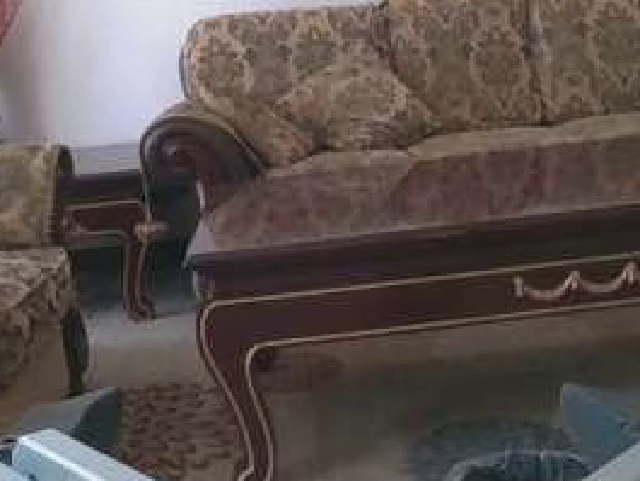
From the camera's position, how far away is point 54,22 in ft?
12.024

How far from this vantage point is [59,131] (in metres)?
3.730

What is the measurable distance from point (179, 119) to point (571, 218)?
144.6 centimetres

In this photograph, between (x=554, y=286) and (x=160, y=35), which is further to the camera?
(x=160, y=35)

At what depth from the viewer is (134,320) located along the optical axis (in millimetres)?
3133

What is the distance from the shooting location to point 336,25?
344.2 cm

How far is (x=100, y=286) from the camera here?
3.586 meters

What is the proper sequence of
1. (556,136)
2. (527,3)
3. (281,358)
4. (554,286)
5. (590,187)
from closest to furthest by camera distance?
(554,286) → (590,187) → (281,358) → (556,136) → (527,3)

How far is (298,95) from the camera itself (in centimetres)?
332.7

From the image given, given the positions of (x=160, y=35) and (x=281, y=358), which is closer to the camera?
(x=281, y=358)

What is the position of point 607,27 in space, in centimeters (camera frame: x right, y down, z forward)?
(104.6, -77.7, 345.5)

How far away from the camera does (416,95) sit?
11.372 feet

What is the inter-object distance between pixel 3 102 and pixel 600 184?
8.416ft

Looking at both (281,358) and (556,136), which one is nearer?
(281,358)

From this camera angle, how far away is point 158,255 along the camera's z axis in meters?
3.581

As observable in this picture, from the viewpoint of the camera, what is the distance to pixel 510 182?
211.5 cm

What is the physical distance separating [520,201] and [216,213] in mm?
672

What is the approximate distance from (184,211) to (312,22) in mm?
874

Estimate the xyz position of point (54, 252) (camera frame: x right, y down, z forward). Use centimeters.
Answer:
(-62.2, 2.7, 222.5)

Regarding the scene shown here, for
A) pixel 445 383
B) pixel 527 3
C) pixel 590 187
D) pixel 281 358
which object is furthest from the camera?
pixel 527 3

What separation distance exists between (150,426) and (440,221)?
92.8cm

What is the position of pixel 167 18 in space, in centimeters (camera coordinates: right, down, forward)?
(-59.6, -87.3, 368.7)

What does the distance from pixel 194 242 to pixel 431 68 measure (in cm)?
185.4
